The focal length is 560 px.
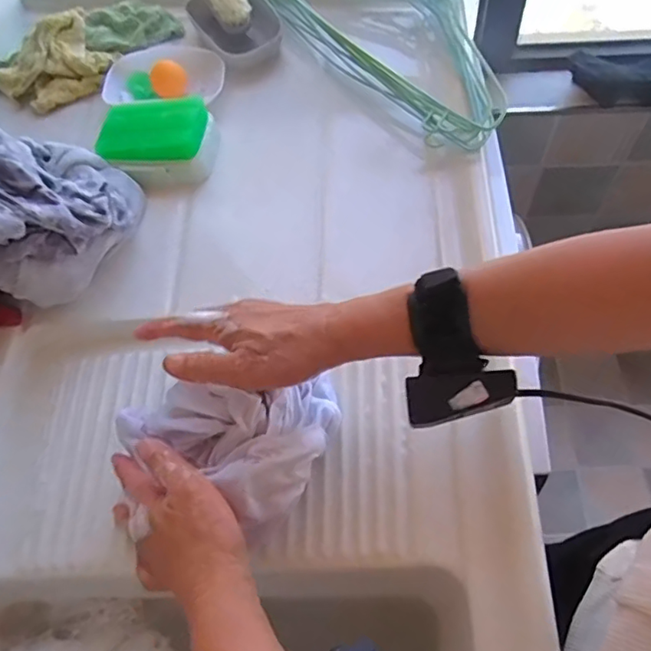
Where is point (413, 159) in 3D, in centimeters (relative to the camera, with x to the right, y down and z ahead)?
(9.4, -17.4, 58.8)

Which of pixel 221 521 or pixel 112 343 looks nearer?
pixel 221 521

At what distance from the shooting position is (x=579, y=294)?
1.029 ft

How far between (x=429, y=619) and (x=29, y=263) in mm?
443

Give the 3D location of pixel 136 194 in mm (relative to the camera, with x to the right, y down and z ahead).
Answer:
(-180, -125, 557)

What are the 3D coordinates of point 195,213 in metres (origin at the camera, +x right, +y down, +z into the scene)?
(-0.126, -0.109, 0.564)

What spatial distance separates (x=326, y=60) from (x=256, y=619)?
561mm

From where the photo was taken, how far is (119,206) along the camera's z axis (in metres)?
0.524

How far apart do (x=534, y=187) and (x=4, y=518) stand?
3.172ft

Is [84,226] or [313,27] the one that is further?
[313,27]

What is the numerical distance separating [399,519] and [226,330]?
189 mm

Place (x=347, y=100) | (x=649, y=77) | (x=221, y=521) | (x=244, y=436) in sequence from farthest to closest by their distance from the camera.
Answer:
(x=649, y=77)
(x=347, y=100)
(x=244, y=436)
(x=221, y=521)

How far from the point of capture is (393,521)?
411 millimetres

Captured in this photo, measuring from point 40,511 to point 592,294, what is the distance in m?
0.443

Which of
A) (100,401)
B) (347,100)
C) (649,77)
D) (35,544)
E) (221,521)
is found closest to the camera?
(221,521)

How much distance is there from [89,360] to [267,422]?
0.208 metres

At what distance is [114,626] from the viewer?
475mm

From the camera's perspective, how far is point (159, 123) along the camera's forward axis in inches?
22.06

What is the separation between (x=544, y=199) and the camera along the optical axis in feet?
3.530

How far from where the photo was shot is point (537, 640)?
1.161 feet

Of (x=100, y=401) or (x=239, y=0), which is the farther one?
(x=239, y=0)

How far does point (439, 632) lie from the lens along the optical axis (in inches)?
17.83

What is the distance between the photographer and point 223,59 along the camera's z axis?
2.054 ft
